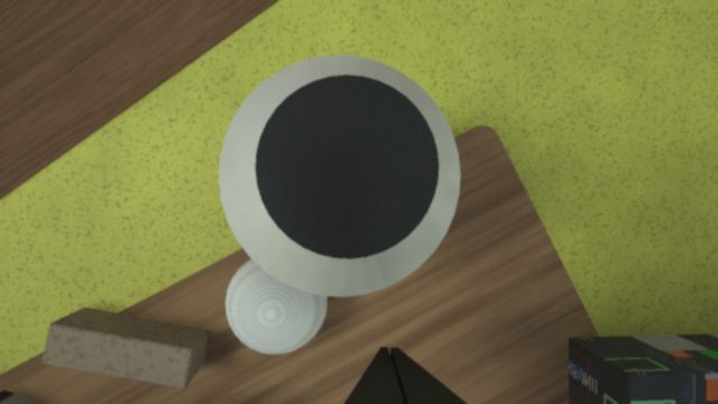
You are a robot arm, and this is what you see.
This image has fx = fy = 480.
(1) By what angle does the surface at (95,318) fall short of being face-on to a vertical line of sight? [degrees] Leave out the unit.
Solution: 90
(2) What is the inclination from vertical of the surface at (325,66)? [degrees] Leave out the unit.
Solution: 31
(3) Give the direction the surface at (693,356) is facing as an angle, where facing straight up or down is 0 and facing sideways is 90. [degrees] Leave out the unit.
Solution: 90
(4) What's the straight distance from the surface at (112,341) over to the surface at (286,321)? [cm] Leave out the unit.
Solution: 7.3
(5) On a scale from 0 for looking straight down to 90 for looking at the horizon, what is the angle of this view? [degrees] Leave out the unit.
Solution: 4
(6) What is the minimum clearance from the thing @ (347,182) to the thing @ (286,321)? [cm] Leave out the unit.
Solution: 0.4
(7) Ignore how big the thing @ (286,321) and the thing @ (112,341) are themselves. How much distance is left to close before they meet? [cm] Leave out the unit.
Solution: 1.7
